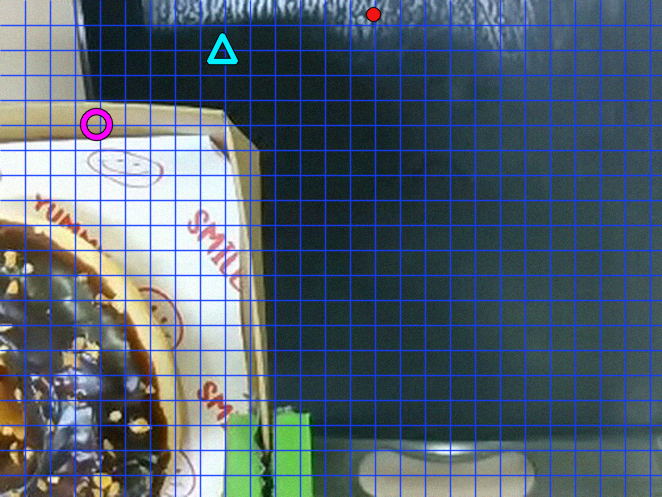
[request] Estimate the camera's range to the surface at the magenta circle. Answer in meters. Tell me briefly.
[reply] The surface at the magenta circle sits about 0.141 m away.
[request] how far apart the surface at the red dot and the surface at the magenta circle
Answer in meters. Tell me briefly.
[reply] It comes to 0.157 m.
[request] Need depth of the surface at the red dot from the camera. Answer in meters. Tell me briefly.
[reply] 0.268 m or so.
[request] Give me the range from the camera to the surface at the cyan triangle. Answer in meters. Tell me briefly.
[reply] 0.277 m.
